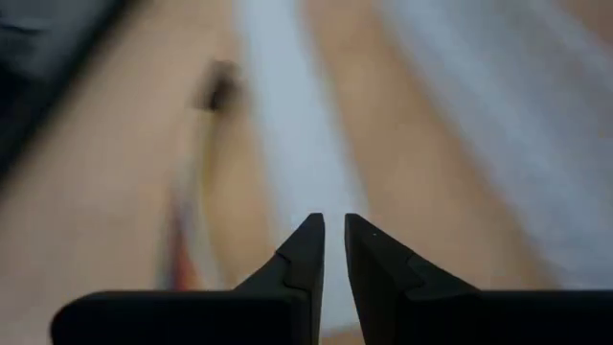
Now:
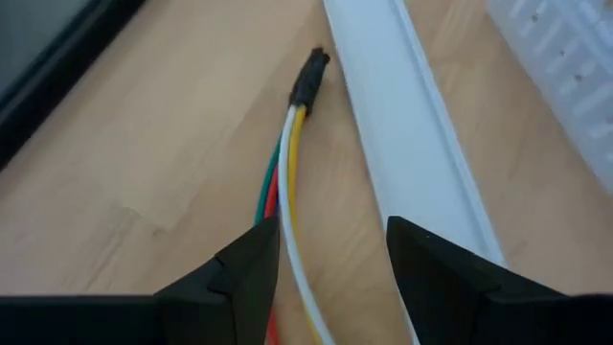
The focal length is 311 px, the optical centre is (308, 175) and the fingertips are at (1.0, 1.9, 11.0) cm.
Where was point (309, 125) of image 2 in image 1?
[224, 123]
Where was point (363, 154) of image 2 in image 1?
[263, 148]
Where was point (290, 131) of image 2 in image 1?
[202, 135]
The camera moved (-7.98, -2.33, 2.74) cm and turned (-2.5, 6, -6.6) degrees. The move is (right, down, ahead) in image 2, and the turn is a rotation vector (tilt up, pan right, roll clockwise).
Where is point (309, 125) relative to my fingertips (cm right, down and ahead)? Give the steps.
Same point in image 1: (224, 123)
Lens distortion: small
Without the rotation = (224, 123) rotated by (2.5, -6, 6.6) degrees = (195, 95)
Shift in x = 195 - 309 = -114 px
Pixels from centre = 195 - 308 = -113 px
Depth = (focal length * move right - pixels from centre * move ahead) / shift = (311 * (-7.98) - (-113) * 2.74) / (-114) = (-2481.78 - (-309.62)) / (-114) = -2172.16 / (-114) = 19.1 cm
Right of the camera = (x - centre x) * depth / focal length = (309 - 308) * 19.1 / 311 = 0.1 cm
Down from the camera = (y - centre y) * depth / focal length = (125 - 175) * 19.1 / 311 = -3.1 cm
From the fingertips = (right, down, depth) - fingertips = (0.1, -3.1, 19.1) - (1.0, 1.9, 11.0) = (-0.9, -5.0, 8.1) cm
Is that point where the fingertips would close? no
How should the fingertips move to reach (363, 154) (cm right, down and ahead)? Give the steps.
Same point in image 1: (263, 148)
Lens distortion: small
Without the rotation = (263, 148) rotated by (2.5, -6, 6.6) degrees = (233, 127)
Shift in x = 233 - 363 = -130 px
Pixels from centre = 233 - 308 = -75 px
Depth = (focal length * move right - pixels from centre * move ahead) / shift = (311 * (-7.98) - (-75) * 2.74) / (-130) = (-2481.78 - (-205.5)) / (-130) = -2276.28 / (-130) = 17.5 cm
Right of the camera = (x - centre x) * depth / focal length = (363 - 308) * 17.5 / 311 = 3.1 cm
Down from the camera = (y - centre y) * depth / focal length = (154 - 175) * 17.5 / 311 = -1.2 cm
From the fingertips = (right, down, depth) - fingertips = (3.1, -1.2, 17.5) - (1.0, 1.9, 11.0) = (2.1, -3.1, 6.5) cm
Is that point where the fingertips would close? no
